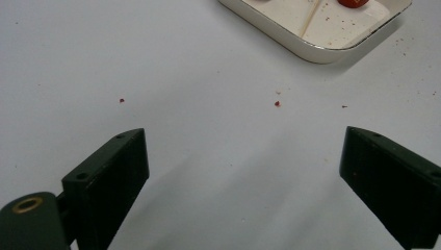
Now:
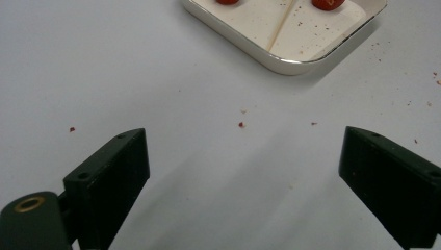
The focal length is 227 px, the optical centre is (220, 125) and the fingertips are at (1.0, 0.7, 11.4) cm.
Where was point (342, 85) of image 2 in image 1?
[369, 75]
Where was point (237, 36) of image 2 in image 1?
[270, 24]
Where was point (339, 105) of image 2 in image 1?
[367, 92]
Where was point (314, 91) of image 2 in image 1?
[343, 78]
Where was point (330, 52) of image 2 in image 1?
[358, 43]
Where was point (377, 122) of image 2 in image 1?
[403, 109]
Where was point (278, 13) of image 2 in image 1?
[307, 8]
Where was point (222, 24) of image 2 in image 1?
[256, 13]
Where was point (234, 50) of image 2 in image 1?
[266, 39]
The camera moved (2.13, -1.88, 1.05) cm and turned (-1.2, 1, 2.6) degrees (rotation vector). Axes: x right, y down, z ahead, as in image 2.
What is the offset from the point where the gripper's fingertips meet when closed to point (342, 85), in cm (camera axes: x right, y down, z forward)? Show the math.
In image 1: (369, 75)
Lens distortion: small
Corrected for the turn = (369, 75) rotated by (1.2, -1, -2.6) degrees = (362, 64)
Disparity in y = 64 - 85 = -21 px
Pixels from centre = 64 - 125 = -61 px
Depth = (focal length * move down - pixels from centre * move ahead) / disparity = (227 * (-1.88) - (-61) * 1.05) / (-21) = (-426.76 - (-64.05)) / (-21) = -362.71 / (-21) = 17.3 cm
Right of the camera = (x - centre x) * depth / focal length = (342 - 220) * 17.3 / 227 = 9.3 cm
Down from the camera = (y - centre y) * depth / focal length = (85 - 125) * 17.3 / 227 = -3.0 cm
Offset = (right, down, depth) - fingertips = (9.3, -3.0, 17.3) - (1.0, 0.7, 11.4) = (8.3, -3.7, 5.9) cm
Is that point where the fingertips would close? no
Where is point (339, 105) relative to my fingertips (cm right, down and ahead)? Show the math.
In image 1: (367, 92)
Lens distortion: small
Corrected for the turn = (367, 92) rotated by (1.2, -1, -2.6) degrees = (360, 81)
Disparity in y = 81 - 105 = -24 px
Pixels from centre = 81 - 125 = -44 px
Depth = (focal length * move down - pixels from centre * move ahead) / disparity = (227 * (-1.88) - (-44) * 1.05) / (-24) = (-426.76 - (-46.2)) / (-24) = -380.56 / (-24) = 15.9 cm
Right of the camera = (x - centre x) * depth / focal length = (339 - 220) * 15.9 / 227 = 8.3 cm
Down from the camera = (y - centre y) * depth / focal length = (105 - 125) * 15.9 / 227 = -1.4 cm
Offset = (right, down, depth) - fingertips = (8.3, -1.4, 15.9) - (1.0, 0.7, 11.4) = (7.3, -2.1, 4.5) cm
Is that point where the fingertips would close? no
